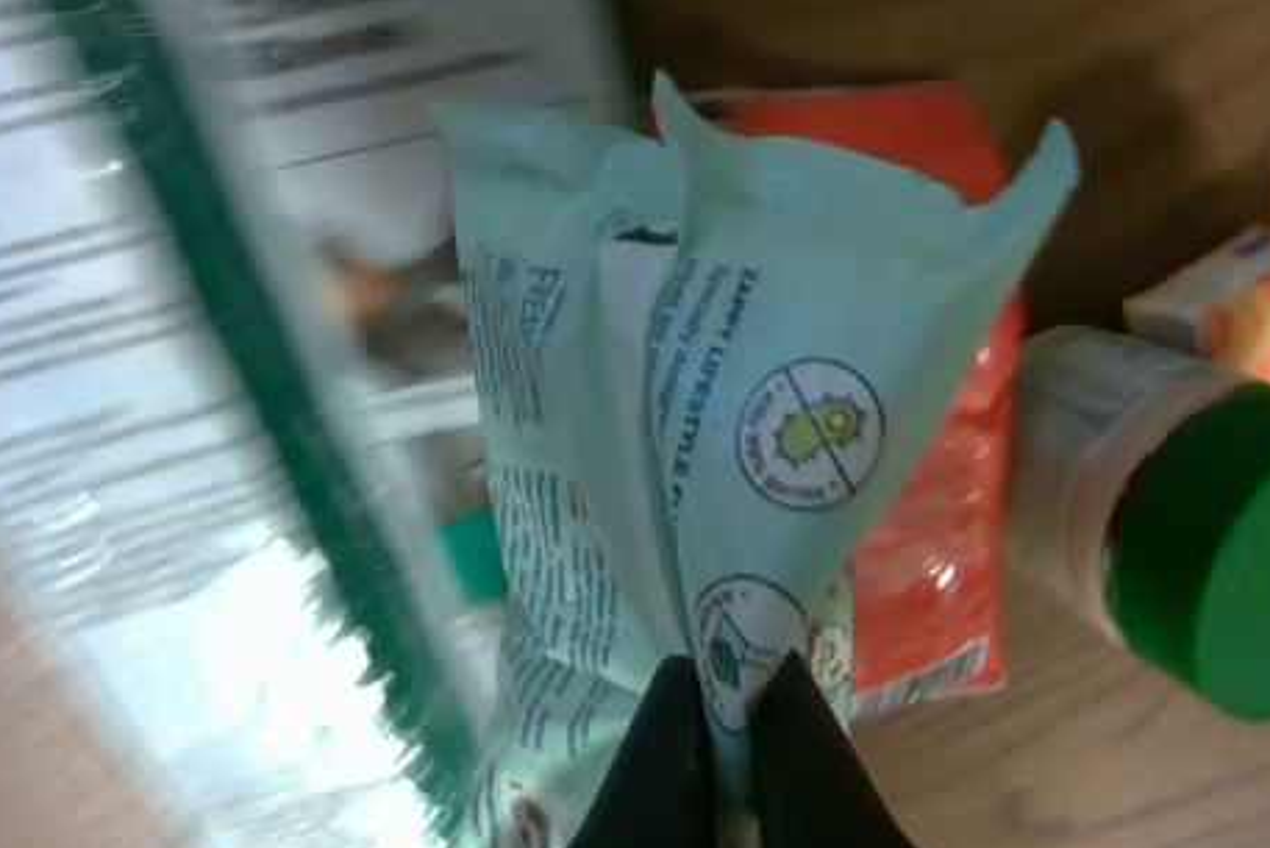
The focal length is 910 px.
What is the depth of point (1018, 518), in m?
0.211
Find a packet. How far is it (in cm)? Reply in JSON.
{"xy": [1243, 310], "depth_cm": 22.8}
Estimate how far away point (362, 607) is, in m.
0.191
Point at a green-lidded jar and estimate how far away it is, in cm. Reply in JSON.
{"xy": [1218, 501], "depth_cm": 17.0}
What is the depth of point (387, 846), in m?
0.215
